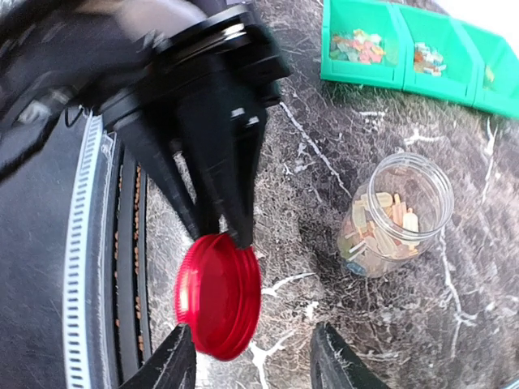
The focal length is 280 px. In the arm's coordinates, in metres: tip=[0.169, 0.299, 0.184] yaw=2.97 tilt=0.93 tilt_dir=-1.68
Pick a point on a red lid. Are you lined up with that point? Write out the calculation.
Red lid: pixel (219, 279)
Spot straight below the gripper: (270, 331)
Error right in the image ~ -0.018 m
Error up in the image ~ 0.026 m
Image right, in the arm's axes = (cos(yaw), sin(yaw)) = (cos(2.97), sin(2.97)) = (-0.985, 0.171)
Image up, in the arm's axes = (-sin(yaw), cos(yaw)) = (-0.171, -0.985)
Move = error right * image right + error up * image up = -0.018 * (-0.985, 0.171) + 0.026 * (-0.171, -0.985) = (0.013, -0.029) m
New position = tip + move = (0.169, 0.299) + (0.013, -0.029) = (0.182, 0.270) m
Length of the move = sqrt(0.013**2 + (-0.029)**2) = 0.032 m
Lined up (within 0.02 m)? 0.032 >= 0.02, so no
